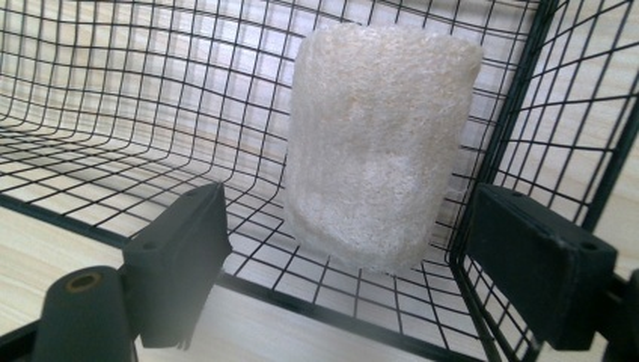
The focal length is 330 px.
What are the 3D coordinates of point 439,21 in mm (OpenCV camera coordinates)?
(54, -71, 146)

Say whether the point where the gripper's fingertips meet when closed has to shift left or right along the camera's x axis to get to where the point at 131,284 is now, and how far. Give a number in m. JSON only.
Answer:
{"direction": "left", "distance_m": 0.044}

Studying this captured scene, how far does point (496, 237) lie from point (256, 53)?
139mm

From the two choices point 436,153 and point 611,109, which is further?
point 611,109

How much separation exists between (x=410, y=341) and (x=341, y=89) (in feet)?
0.24

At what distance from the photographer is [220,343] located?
0.20 meters

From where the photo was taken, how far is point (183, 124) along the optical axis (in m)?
0.18

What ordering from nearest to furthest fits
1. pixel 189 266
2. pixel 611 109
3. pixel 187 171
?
pixel 189 266, pixel 611 109, pixel 187 171

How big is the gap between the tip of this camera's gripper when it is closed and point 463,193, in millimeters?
74

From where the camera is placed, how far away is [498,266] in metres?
0.08

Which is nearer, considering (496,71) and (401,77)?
(401,77)

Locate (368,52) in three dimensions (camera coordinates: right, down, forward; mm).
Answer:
(14, -37, 93)

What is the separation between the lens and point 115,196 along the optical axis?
19.9 cm

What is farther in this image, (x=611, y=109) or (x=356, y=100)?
(x=611, y=109)

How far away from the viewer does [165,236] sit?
0.07 metres

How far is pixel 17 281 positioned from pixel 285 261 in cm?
20.0

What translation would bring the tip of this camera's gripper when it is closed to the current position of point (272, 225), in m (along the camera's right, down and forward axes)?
(-0.035, 0.018, 0.068)

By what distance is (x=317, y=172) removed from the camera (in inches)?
4.30

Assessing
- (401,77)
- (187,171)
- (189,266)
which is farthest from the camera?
(187,171)

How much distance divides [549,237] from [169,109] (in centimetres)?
18.2

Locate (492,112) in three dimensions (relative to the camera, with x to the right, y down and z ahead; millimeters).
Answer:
(79, -31, 148)

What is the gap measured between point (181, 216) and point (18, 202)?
0.08 metres

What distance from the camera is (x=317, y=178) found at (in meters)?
0.11

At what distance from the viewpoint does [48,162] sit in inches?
8.16

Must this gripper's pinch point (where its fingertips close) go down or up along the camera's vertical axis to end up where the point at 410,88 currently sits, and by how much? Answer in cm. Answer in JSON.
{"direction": "up", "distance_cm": 3.3}

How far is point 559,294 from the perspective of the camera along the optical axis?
6.2cm

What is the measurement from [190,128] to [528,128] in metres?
0.17
